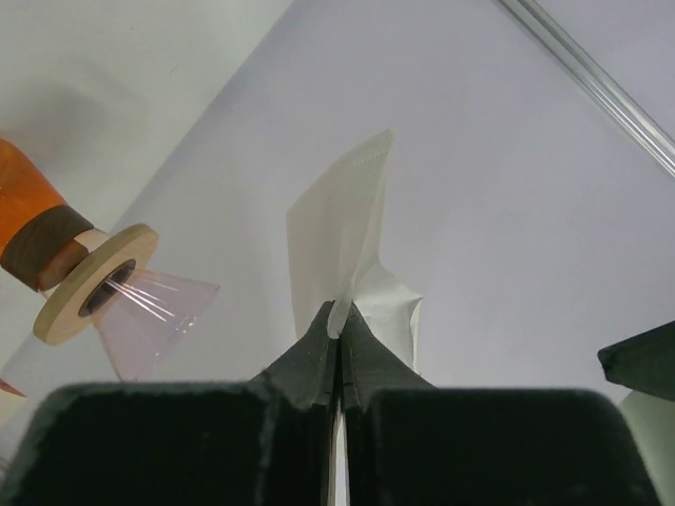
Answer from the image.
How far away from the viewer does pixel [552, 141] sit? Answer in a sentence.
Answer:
The camera sees pixel [552, 141] at a depth of 73.9 centimeters.
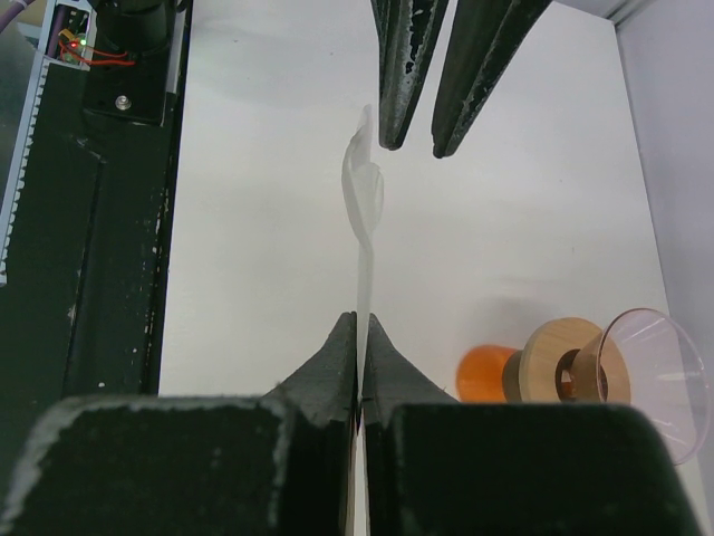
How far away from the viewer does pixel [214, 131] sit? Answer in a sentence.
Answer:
The camera sees pixel [214, 131] at a depth of 47.2 centimeters.
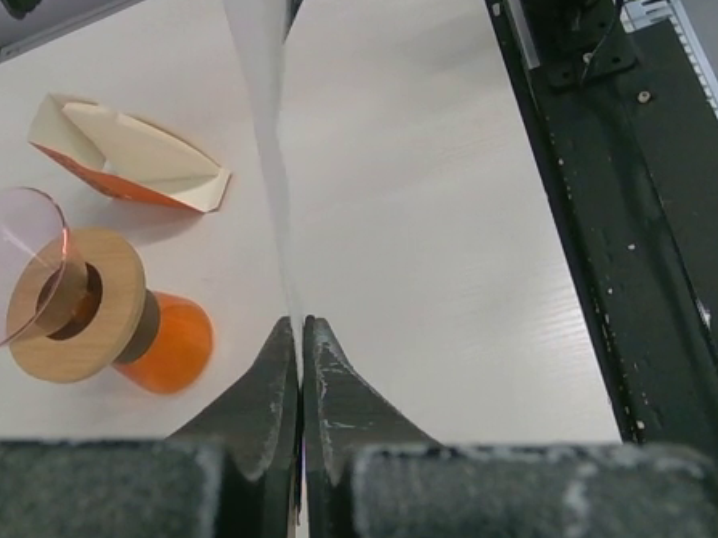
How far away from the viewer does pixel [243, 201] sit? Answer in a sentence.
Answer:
The camera sees pixel [243, 201] at a depth of 61.0 centimeters.
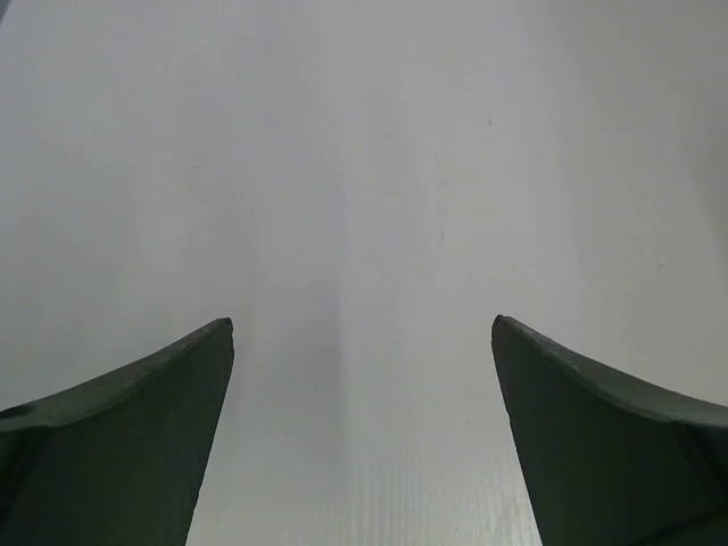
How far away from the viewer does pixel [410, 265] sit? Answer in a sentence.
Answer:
The camera sees pixel [410, 265] at a depth of 26.7 centimeters.
